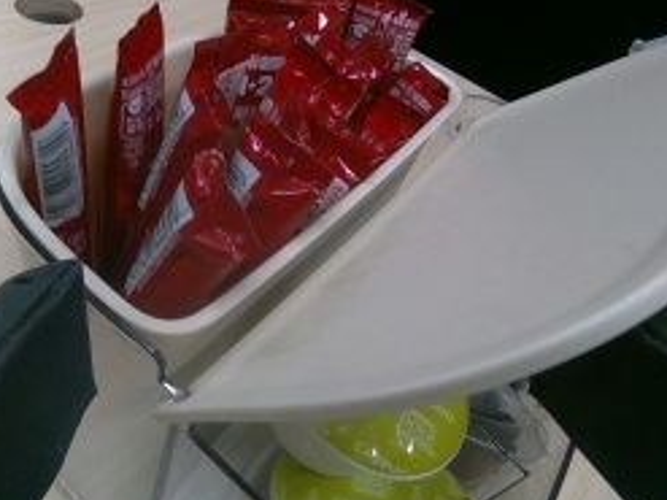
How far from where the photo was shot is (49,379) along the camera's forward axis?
7.7 centimetres

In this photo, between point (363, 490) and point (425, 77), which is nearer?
point (363, 490)

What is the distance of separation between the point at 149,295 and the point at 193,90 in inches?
2.00

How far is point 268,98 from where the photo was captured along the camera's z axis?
0.175m

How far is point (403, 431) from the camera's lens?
139 millimetres

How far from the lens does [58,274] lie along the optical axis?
8.4cm

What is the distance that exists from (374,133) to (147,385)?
112 millimetres

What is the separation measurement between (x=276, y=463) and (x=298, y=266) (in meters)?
0.058

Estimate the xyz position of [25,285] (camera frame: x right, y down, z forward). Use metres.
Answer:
(-0.045, 0.005, 0.081)

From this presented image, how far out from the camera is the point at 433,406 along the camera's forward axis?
148 mm

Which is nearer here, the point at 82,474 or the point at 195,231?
the point at 195,231

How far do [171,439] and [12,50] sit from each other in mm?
355

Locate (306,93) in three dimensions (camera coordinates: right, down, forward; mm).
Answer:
(-8, -46, 172)

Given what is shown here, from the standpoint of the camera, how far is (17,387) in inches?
2.66

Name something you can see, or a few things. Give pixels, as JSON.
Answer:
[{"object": "cream lid", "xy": [549, 231]}]

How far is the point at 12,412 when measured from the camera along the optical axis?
0.217 ft

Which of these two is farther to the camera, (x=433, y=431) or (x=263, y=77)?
(x=263, y=77)

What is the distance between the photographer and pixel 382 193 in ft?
0.570
